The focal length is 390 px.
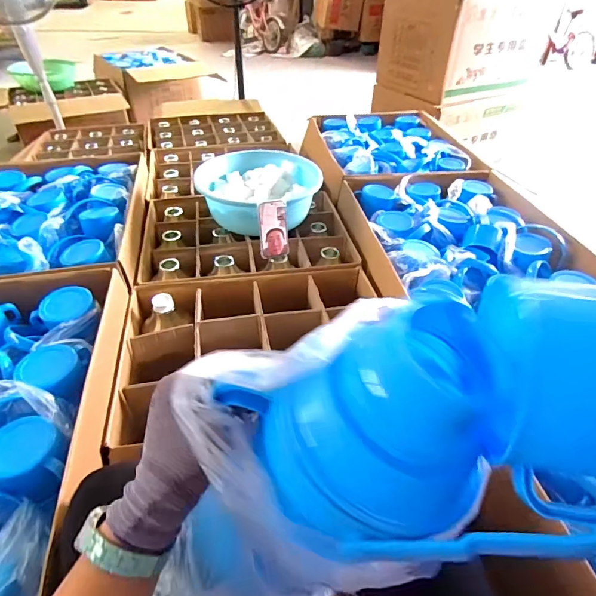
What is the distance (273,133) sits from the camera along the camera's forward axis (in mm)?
1969

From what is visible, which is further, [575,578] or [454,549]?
[575,578]

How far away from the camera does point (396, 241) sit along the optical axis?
1.046m

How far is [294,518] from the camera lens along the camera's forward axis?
258 millimetres

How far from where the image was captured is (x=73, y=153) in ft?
5.394

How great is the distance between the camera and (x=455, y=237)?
1.133 m

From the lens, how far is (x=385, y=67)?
2.318m

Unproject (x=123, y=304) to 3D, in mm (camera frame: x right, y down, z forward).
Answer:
(-396, 14, 890)

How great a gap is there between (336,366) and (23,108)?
269.5 centimetres

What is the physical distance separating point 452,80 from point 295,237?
1524 mm

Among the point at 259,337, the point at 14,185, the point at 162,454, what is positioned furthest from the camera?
the point at 14,185

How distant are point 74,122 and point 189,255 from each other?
1670 mm

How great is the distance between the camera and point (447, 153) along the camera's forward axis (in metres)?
1.491

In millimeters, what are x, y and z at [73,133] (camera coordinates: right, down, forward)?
(-1068, -781, 1866)

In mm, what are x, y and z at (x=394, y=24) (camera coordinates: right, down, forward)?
(528, -1499, 2151)

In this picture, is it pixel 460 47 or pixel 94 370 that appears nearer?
pixel 94 370

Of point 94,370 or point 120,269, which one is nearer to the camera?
point 94,370

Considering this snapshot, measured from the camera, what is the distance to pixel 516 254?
1.029 m

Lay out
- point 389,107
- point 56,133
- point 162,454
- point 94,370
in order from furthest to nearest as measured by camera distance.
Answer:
point 389,107
point 56,133
point 94,370
point 162,454

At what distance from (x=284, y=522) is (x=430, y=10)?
2.434m

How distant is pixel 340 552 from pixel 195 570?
0.480 ft

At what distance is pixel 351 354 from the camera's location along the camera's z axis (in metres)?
0.247

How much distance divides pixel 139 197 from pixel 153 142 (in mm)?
728
